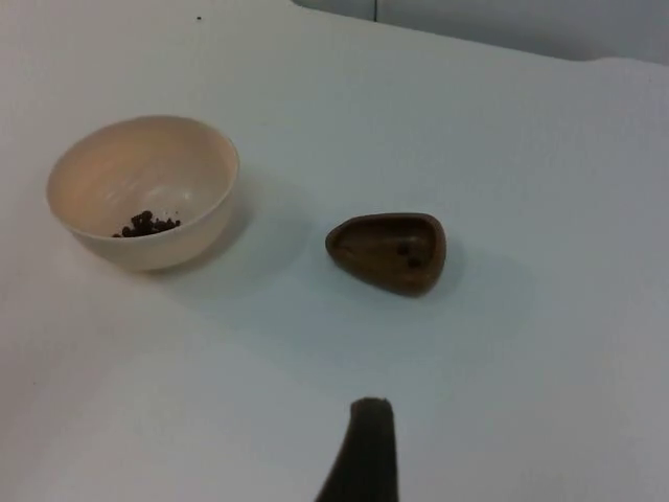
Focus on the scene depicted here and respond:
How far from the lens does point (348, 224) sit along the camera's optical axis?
513mm

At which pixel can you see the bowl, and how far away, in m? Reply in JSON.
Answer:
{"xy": [147, 168], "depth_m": 0.554}

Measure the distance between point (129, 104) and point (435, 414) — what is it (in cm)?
45.6

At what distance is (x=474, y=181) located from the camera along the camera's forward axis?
0.573 metres

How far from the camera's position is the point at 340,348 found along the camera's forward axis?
45.9 cm

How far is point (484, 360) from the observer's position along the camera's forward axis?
449 millimetres

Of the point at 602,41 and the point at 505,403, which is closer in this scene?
the point at 505,403

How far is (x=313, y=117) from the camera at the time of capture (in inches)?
25.26

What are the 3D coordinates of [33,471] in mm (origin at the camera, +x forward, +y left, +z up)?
(406, 189, -128)

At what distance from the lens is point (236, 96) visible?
67.0 cm

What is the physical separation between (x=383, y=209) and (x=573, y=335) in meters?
0.187

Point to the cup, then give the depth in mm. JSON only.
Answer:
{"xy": [366, 244], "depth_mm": 516}

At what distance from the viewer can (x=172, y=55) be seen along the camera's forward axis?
723 mm

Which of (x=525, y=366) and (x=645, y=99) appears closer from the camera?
(x=525, y=366)

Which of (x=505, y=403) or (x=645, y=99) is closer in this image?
(x=505, y=403)

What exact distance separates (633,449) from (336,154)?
35.2cm

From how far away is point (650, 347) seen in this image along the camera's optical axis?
1.483 feet

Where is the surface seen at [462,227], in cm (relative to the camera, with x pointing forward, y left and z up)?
(53.6, -10.9, 3.5)

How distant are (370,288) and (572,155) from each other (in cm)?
24.6
